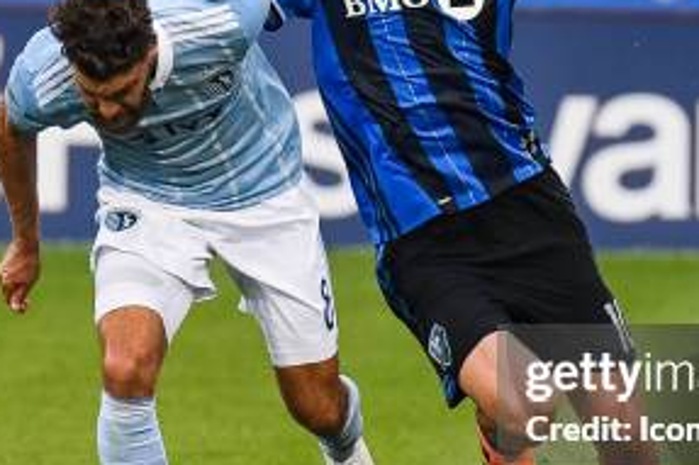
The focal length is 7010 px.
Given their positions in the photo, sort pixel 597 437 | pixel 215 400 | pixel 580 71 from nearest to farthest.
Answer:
pixel 597 437, pixel 215 400, pixel 580 71

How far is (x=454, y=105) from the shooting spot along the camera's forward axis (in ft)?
62.6

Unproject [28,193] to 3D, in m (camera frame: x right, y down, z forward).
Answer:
(-0.87, -0.11, 19.05)

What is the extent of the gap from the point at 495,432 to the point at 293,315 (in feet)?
3.47

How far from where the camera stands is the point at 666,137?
36.5 m

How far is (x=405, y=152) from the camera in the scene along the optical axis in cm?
1911

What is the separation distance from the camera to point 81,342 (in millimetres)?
31596

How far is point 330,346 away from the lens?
20.1m

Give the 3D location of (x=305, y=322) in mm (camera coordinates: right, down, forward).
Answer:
(-125, 256, 19907)

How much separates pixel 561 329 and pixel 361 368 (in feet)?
37.6

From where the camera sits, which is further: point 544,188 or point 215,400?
point 215,400

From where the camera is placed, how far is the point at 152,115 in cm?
1877

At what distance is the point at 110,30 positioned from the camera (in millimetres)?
17689

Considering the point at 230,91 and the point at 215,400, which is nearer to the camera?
the point at 230,91

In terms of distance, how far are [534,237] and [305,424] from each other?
1706 mm

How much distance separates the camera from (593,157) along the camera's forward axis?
120 ft

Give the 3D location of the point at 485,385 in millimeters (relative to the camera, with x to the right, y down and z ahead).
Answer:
(360, 405, 18484)

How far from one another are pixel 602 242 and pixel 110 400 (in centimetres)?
1797

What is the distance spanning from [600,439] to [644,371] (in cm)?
104

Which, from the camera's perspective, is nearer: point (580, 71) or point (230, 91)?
point (230, 91)

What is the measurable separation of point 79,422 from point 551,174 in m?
8.35

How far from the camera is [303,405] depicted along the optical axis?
20.3 metres

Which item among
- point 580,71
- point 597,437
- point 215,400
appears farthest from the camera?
point 580,71
